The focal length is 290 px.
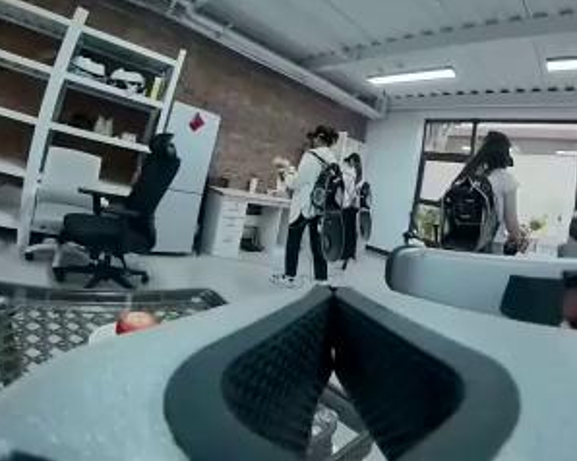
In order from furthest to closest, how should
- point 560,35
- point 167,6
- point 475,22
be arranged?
1. point 167,6
2. point 475,22
3. point 560,35

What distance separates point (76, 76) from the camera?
1980mm

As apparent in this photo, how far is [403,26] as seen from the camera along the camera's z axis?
248.3 centimetres

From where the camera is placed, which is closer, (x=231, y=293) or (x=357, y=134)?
(x=231, y=293)

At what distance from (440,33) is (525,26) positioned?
0.92m

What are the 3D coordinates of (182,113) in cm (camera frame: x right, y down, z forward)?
(-107.1, -110.0, 267.0)

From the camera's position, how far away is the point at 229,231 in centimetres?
342.7

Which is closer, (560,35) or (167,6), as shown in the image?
(560,35)

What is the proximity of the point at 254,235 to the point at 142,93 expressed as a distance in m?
2.32

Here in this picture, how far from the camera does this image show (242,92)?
12.006ft

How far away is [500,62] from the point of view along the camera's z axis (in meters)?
2.64

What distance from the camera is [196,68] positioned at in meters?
3.17

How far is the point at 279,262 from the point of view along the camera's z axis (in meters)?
3.66

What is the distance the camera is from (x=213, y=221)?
3.34 meters

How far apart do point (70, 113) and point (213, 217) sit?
6.154ft

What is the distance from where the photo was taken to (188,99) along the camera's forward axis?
3240mm

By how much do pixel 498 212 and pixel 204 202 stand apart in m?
3.03

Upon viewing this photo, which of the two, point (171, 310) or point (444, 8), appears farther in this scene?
point (444, 8)

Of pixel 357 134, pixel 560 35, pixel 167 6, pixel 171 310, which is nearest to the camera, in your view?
pixel 171 310

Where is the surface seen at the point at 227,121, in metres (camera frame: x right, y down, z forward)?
(-0.835, -1.402, 3.645)

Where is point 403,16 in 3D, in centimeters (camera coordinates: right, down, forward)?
(117.5, -217.7, 230.5)

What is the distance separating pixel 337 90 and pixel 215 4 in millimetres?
2177

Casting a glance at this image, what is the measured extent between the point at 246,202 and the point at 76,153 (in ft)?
6.09
